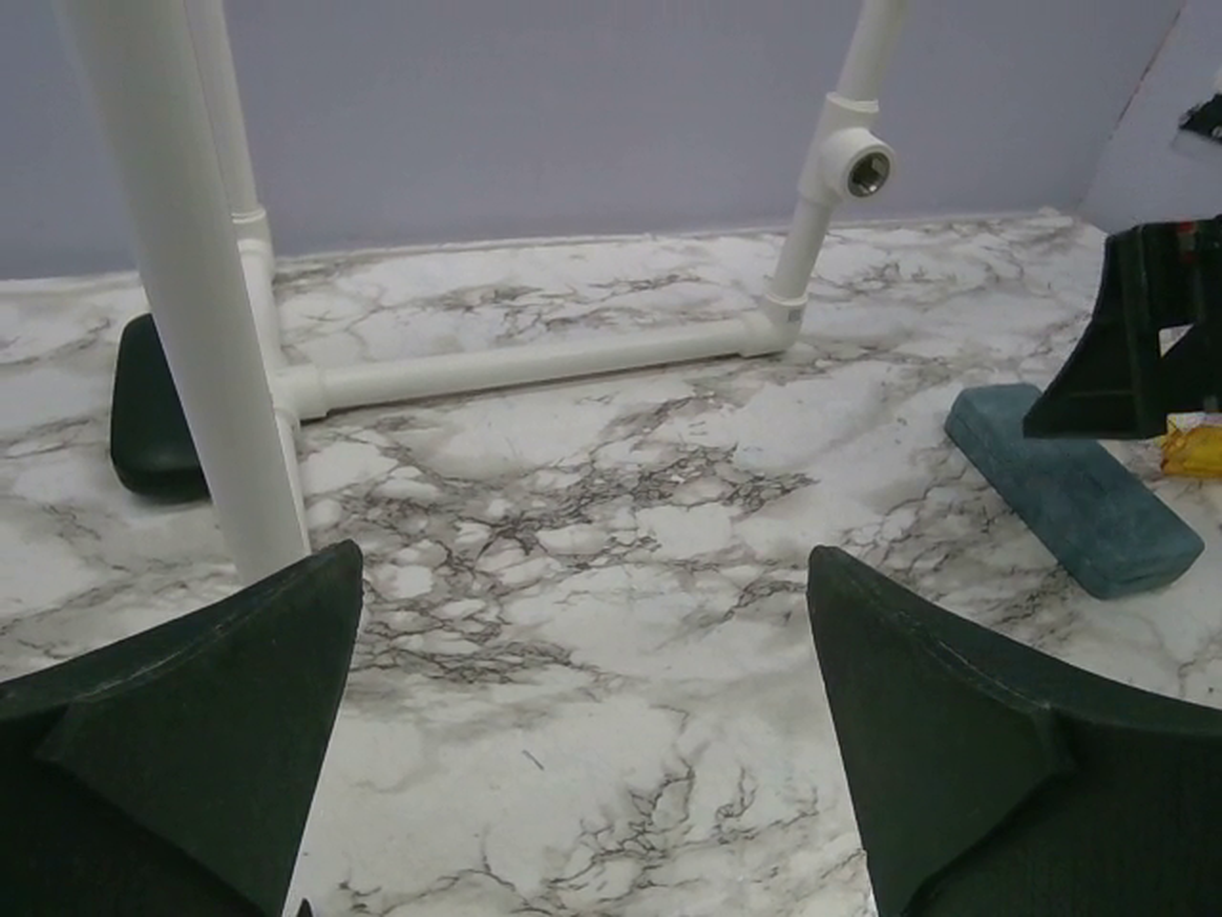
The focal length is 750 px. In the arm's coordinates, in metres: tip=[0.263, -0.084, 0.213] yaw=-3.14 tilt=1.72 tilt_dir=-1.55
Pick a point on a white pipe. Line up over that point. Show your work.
White pipe: at (134, 42)
Going straight down, the gripper lands at: (543, 915)
Error right in the picture ≈ -0.104 m
Error up in the picture ≈ 0.079 m
Picture right, in the arm's axes = (cos(yaw), sin(yaw)) = (cos(-3.14), sin(-3.14)) = (-1.000, -0.002)
Picture up, in the arm's axes = (-sin(yaw), cos(yaw)) = (0.002, -1.000)
Move = error right × picture right + error up × picture up = -0.104 × (-1.000, -0.002) + 0.079 × (0.002, -1.000) = (0.104, -0.079) m
New position = tip + move = (0.263, -0.084) + (0.104, -0.079) = (0.367, -0.163) m
Distance to move = √(0.104² + (-0.079)²) = 0.131 m
Lined up before moving (within 0.02 m)? 0.131 ≥ 0.02, so no
